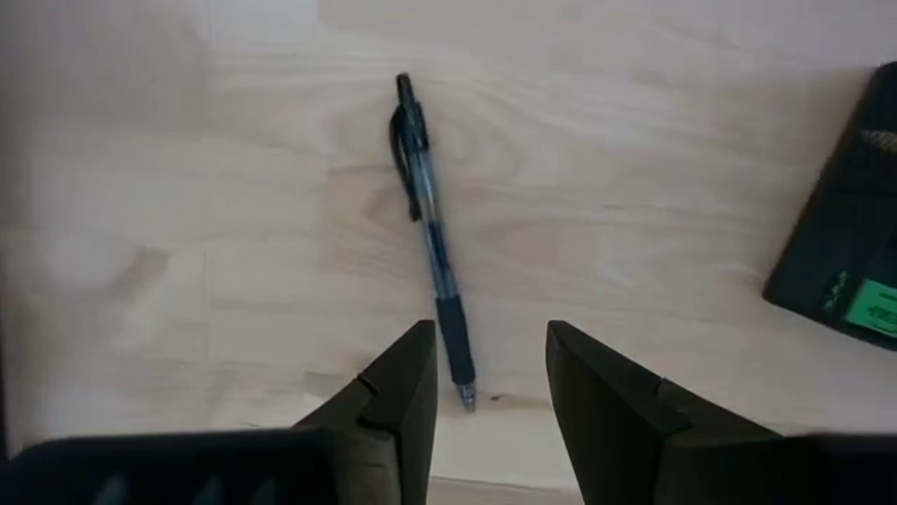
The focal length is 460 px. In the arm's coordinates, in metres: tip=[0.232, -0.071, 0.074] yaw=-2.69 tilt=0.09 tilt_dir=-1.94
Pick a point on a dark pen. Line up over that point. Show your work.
Dark pen: pixel (409, 142)
Where the gripper would land: (463, 246)
Offset right in the image: about -0.021 m
Offset up in the image: about 0.042 m
Image right, in the arm's axes = (cos(yaw), sin(yaw)) = (cos(-2.69), sin(-2.69)) = (-0.900, -0.436)
Image up, in the arm's axes = (-sin(yaw), cos(yaw)) = (0.436, -0.900)
Move = offset right * image right + offset up * image up = -0.021 * (-0.900, -0.436) + 0.042 * (0.436, -0.900) = (0.037, -0.029) m
Goal = tip + move = (0.232, -0.071) + (0.037, -0.029) = (0.269, -0.100) m
Distance to move = sqrt(0.037^2 + (-0.029)^2) = 0.047 m
Lined up before moving (within 0.02 m)? 0.047 >= 0.02, so no
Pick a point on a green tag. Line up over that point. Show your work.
Green tag: pixel (873, 307)
Where the gripper would land: (463, 246)
Offset right in the image: about 0.168 m
Offset up in the image: about -0.023 m
Image right, in the arm's axes = (cos(yaw), sin(yaw)) = (cos(-2.69), sin(-2.69)) = (-0.900, -0.436)
Image up, in the arm's axes = (-sin(yaw), cos(yaw)) = (0.436, -0.900)
Move = offset right * image right + offset up * image up = 0.168 * (-0.900, -0.436) + (-0.023) * (0.436, -0.900) = (-0.161, -0.053) m
Goal = tip + move = (0.232, -0.071) + (-0.161, -0.053) = (0.071, -0.124) m
Distance to move = sqrt((-0.161)^2 + (-0.053)^2) = 0.169 m
Lined up before moving (within 0.02 m)? 0.169 >= 0.02, so no
